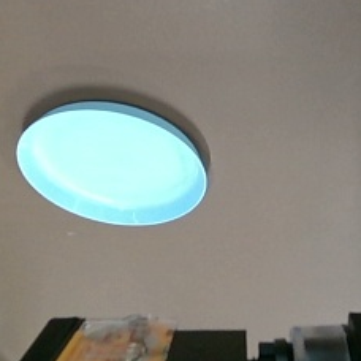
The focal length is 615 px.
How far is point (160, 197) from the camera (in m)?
0.652
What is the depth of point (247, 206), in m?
0.660
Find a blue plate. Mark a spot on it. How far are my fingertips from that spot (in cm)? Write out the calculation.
Where the fingertips would meet: at (213, 336), depth ≈ 16.4 cm
Blue plate: at (111, 163), depth ≈ 61.5 cm
Ahead = object depth - fingertip depth = 61.5 - 16.4 = 45.1 cm
Right of the fingertips ≈ -13.1 cm
Down from the fingertips ≈ -0.9 cm
Distance = √(ahead² + right² + down²) = √(45.1² + (-13.1)² + (-0.9)²) = 47.0 cm
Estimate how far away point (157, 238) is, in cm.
72.1
